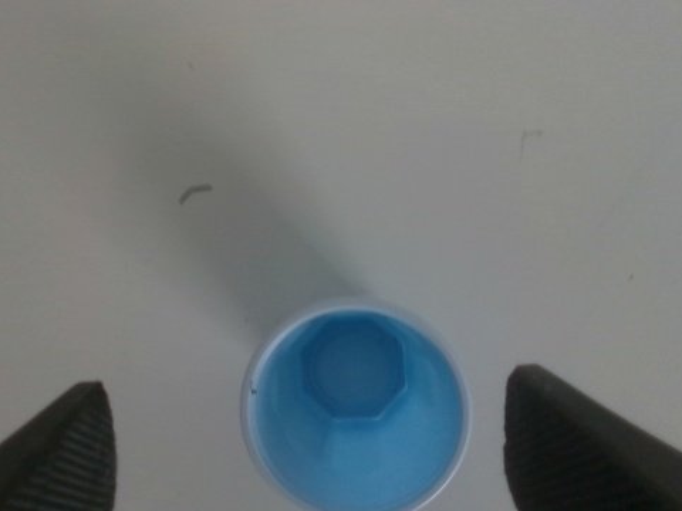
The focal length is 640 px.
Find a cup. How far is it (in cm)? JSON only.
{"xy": [355, 406], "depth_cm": 27.1}
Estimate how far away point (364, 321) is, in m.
0.27
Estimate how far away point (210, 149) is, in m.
0.29
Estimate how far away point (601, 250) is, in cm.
27.2
